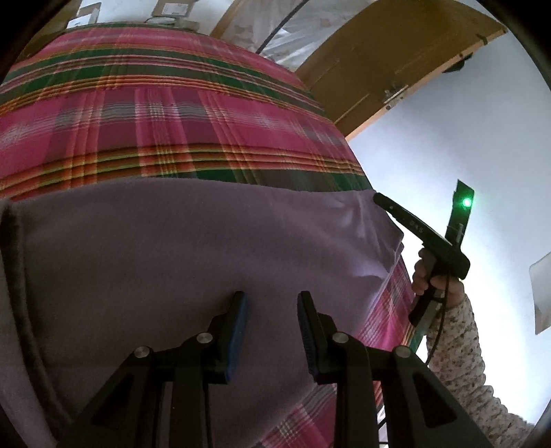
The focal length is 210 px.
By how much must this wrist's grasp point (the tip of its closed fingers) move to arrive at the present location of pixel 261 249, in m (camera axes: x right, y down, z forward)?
(-0.007, -0.029, 0.009)

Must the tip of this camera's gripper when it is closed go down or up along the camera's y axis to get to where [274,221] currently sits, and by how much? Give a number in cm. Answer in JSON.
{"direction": "up", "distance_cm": 4.9}

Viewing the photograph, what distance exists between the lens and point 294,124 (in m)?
0.283

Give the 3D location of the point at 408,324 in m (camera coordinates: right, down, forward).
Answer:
(0.208, 0.128, 0.255)

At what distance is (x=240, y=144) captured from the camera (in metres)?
0.191

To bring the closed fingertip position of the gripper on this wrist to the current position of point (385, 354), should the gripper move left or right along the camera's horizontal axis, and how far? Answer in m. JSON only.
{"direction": "right", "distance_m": 0.047}

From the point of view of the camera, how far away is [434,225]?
0.940m

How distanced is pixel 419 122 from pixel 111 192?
138.9cm

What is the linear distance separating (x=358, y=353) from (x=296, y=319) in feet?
0.245

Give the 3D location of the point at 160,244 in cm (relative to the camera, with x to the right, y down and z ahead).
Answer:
(-5.9, 0.2, 9.9)

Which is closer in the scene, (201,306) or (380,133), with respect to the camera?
(201,306)

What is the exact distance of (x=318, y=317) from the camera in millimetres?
94

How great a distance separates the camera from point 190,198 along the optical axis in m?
0.115

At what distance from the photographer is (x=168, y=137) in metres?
0.143

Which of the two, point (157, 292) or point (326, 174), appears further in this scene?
point (326, 174)

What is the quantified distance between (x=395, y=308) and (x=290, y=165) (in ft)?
0.762

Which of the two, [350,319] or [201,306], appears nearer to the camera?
[201,306]

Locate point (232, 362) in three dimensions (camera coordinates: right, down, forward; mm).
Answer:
(-16, 48, 72)

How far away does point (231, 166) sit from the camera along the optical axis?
0.172 metres

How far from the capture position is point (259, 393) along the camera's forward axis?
102 mm

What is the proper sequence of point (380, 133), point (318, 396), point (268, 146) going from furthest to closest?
point (380, 133) > point (268, 146) > point (318, 396)

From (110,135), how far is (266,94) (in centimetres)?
25.9

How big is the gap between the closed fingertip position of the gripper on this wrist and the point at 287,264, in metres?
0.029

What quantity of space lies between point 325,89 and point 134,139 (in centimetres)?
142.1

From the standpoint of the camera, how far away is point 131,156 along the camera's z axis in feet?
0.387

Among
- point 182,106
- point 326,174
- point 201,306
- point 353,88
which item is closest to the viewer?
point 201,306

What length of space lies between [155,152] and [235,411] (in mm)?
181
